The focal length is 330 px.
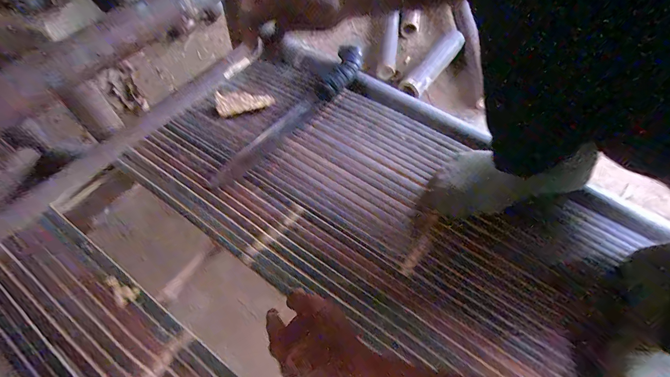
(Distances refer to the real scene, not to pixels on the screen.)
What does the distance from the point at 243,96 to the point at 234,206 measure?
0.732ft

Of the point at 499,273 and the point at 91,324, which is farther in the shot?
the point at 499,273

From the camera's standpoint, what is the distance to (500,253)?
453 millimetres

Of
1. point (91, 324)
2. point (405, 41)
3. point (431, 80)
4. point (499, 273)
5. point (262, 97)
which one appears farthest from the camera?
point (405, 41)

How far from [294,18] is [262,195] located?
4.189 ft

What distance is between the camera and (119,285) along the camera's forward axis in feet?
1.32

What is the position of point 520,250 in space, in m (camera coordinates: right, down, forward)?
(0.254, 0.084, 0.452)

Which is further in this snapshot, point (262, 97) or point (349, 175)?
point (262, 97)

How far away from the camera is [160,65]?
1.09 meters

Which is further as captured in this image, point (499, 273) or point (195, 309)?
point (195, 309)

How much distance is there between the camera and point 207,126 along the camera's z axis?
0.55 m

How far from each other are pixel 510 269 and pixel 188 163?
48.6cm

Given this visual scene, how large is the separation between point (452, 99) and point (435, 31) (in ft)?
1.04

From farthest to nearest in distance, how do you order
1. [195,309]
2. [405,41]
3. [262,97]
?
[405,41] → [195,309] → [262,97]

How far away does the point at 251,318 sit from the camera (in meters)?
0.76

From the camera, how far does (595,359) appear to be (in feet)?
1.15

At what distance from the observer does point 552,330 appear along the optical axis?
0.38 meters

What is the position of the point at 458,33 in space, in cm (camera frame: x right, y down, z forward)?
(44.3, -55.5, 118.4)

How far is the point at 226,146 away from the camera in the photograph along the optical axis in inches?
20.71

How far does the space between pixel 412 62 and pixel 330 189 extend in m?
0.87

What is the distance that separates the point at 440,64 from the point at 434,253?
871mm

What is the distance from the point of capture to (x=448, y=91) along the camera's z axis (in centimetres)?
113.2

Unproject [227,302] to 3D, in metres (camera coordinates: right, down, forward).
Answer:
(-0.242, 0.257, 0.743)
